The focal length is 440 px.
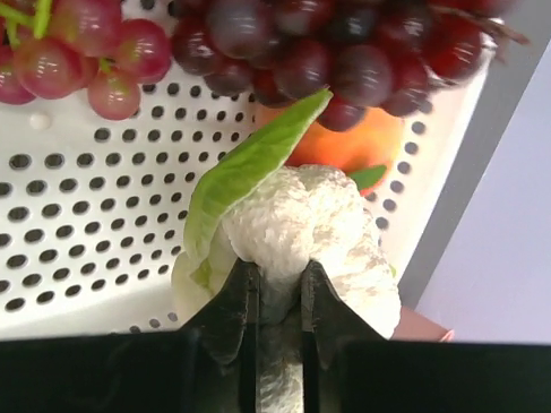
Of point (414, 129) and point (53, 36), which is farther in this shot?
point (414, 129)

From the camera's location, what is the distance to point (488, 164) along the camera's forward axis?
2.037 feet

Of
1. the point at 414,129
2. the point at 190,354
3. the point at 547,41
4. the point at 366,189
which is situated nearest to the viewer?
the point at 190,354

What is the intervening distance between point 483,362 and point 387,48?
5.41 inches

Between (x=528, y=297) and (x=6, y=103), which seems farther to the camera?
(x=528, y=297)

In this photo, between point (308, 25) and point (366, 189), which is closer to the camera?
point (308, 25)

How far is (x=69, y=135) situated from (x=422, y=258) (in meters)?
0.522

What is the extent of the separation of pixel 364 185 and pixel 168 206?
99mm

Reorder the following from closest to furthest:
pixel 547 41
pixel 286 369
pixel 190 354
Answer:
pixel 190 354 < pixel 286 369 < pixel 547 41

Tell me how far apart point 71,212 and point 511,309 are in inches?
23.85

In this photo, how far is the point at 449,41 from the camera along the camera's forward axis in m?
0.152

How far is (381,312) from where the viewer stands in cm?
15.7

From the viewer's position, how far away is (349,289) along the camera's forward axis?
0.495 feet

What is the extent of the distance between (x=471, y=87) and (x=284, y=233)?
148mm

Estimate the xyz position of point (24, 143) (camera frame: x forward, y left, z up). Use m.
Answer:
(0.166, 0.092, 0.023)

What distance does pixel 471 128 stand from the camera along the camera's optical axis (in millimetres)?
509

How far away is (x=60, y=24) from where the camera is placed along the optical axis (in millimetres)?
130

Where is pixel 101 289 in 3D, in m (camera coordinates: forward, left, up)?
(0.220, 0.085, -0.041)

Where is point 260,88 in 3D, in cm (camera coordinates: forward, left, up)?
(17.6, 0.6, 4.6)

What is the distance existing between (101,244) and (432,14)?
17.2 centimetres

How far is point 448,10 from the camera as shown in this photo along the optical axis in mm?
155

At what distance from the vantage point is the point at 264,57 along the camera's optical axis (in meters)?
0.154

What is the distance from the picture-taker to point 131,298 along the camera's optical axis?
23.4 cm
